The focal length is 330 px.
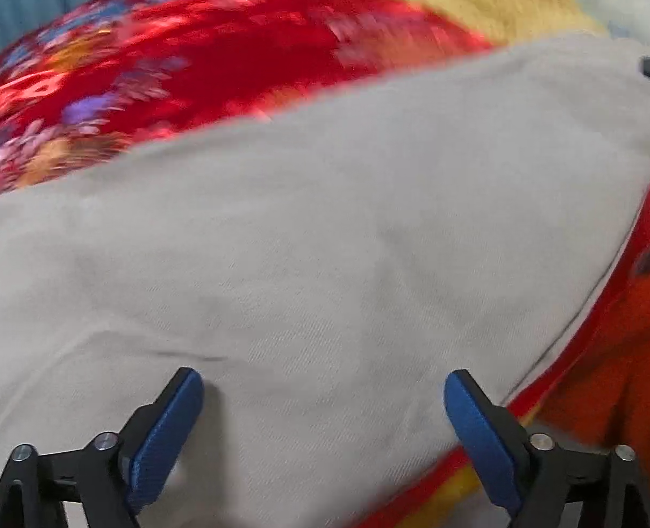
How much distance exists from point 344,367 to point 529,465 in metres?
0.080

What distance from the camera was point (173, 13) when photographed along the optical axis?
1.255 feet

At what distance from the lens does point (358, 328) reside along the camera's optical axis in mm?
135

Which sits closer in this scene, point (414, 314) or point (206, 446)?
point (206, 446)

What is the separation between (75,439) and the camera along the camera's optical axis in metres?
0.100

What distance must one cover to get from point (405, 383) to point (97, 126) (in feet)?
1.001

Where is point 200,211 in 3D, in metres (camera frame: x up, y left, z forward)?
(0.028, 0.064, 0.164)

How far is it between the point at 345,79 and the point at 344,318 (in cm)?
22.3

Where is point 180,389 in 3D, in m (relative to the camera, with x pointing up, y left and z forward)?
(-0.040, 0.046, 0.094)

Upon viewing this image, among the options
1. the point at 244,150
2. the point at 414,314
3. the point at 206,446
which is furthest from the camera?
the point at 244,150

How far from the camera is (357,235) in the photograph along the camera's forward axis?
0.158 m

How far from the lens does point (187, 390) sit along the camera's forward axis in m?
0.098

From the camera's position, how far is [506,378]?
0.422 feet

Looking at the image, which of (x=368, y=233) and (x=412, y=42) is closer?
(x=368, y=233)

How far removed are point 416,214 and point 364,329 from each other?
68 mm

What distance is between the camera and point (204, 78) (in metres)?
0.261

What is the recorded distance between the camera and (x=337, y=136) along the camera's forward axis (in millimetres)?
193

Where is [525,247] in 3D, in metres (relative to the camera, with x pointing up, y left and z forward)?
(0.010, -0.110, 0.159)

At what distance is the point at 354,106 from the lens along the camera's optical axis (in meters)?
0.207

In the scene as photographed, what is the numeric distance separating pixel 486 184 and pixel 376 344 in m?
0.122

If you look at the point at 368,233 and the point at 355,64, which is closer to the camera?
the point at 368,233

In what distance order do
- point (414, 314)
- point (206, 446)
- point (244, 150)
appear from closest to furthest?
1. point (206, 446)
2. point (414, 314)
3. point (244, 150)
